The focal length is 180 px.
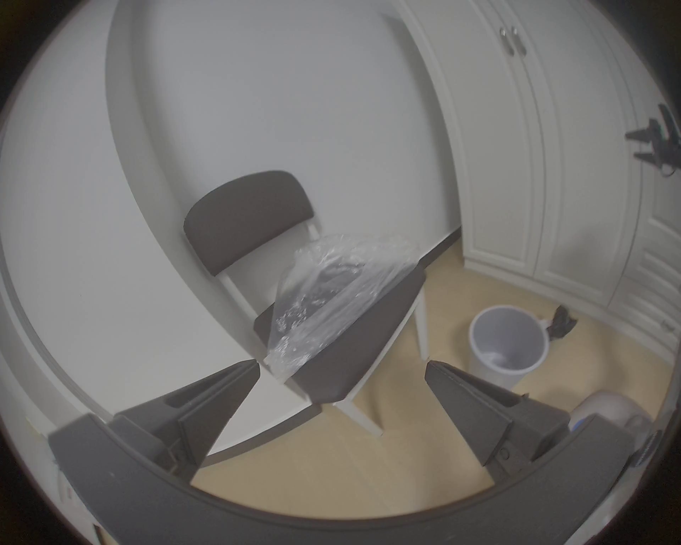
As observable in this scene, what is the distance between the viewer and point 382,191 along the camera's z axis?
2.586ft

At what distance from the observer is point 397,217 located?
876mm

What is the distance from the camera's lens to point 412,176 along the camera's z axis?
84.8 cm

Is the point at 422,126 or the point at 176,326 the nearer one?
the point at 176,326

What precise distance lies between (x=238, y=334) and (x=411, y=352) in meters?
0.648

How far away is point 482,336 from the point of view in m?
0.502

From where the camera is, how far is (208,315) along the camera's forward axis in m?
0.340

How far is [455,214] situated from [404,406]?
121.9cm

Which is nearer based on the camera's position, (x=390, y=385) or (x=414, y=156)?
(x=390, y=385)

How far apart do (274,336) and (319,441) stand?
52.3 centimetres

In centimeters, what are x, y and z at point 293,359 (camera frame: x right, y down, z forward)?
(-8.1, 14.6, 28.8)

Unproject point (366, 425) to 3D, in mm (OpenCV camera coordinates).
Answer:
(69, 400, 392)

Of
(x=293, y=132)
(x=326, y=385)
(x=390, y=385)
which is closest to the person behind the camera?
(x=326, y=385)

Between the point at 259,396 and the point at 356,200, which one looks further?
the point at 356,200

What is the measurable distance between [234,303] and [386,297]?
42.4 centimetres

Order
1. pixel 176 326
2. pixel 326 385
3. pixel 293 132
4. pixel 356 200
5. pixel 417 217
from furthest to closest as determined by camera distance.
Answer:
pixel 417 217
pixel 356 200
pixel 293 132
pixel 176 326
pixel 326 385

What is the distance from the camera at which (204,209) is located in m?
0.394

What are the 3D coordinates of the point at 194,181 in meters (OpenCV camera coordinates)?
(-0.462, -0.289, 0.443)

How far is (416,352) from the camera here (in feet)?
2.261

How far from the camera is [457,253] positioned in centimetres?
110.5

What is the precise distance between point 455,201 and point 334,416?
4.670 feet

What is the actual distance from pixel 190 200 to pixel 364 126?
2.369ft

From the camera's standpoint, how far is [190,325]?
1.062ft
